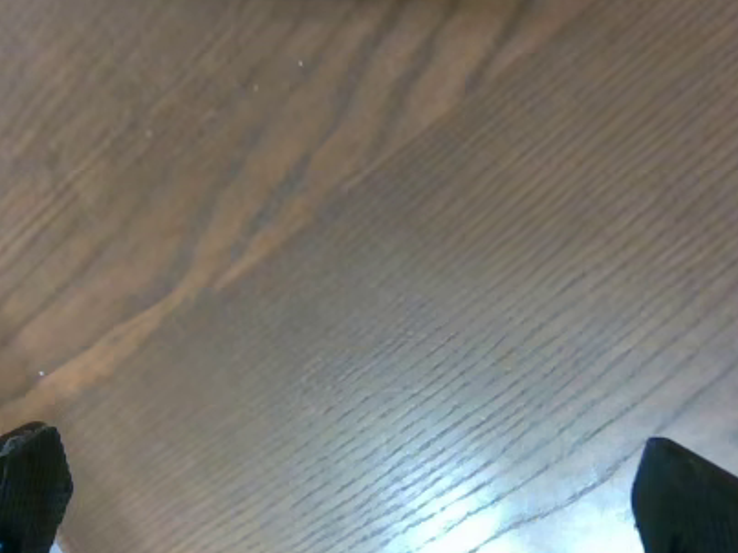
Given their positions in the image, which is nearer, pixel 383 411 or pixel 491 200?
pixel 491 200

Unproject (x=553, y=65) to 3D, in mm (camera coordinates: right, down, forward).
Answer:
(74, -85, 238)

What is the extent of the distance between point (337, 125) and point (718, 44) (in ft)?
0.495

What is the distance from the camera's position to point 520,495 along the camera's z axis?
0.870 ft

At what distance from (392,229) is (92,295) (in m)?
0.151

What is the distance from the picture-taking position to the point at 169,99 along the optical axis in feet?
0.870

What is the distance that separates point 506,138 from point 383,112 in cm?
5.2

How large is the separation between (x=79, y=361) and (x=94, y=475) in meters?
0.060

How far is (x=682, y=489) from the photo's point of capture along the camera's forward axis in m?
0.083

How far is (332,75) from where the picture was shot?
0.828 ft

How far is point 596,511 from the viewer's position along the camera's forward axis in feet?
0.856

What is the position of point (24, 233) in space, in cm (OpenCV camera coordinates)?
(-17.1, -2.1, 28.6)

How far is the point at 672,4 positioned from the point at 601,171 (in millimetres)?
67

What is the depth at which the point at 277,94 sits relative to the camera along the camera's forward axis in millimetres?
257

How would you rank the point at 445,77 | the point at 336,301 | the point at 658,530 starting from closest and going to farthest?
the point at 658,530 < the point at 445,77 < the point at 336,301

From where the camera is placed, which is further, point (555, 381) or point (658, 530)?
point (555, 381)

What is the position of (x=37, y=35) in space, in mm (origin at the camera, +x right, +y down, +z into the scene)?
(-157, -114, 271)

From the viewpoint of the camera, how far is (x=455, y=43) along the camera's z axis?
24.3 centimetres

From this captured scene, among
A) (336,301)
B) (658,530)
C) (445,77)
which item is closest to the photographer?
(658,530)

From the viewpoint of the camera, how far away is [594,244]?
0.806 ft

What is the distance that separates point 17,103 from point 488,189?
22.7cm

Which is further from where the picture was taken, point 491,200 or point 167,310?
point 167,310

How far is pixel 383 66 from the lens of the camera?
249 millimetres
